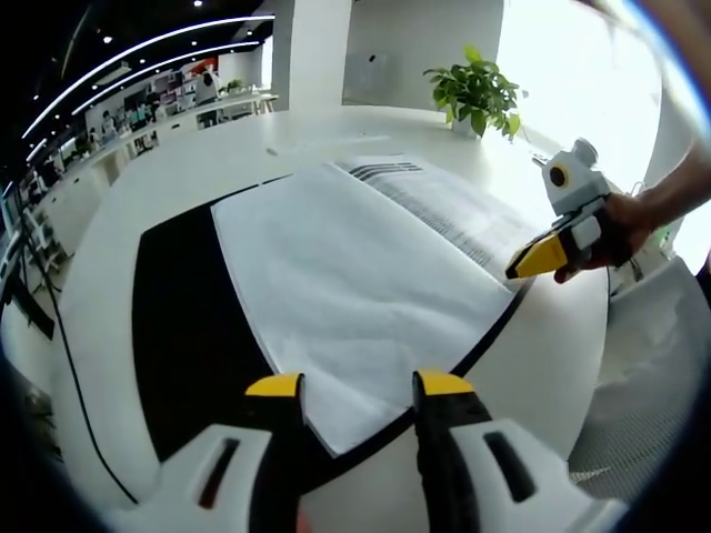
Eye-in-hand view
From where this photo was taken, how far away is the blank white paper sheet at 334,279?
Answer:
18.0cm
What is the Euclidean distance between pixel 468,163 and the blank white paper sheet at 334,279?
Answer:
44.4cm
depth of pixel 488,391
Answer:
12.5cm
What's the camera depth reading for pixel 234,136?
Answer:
51.0cm
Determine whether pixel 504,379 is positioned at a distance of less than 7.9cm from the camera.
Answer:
no
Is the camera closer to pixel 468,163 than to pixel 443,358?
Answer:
no
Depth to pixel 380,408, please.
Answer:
11.6cm
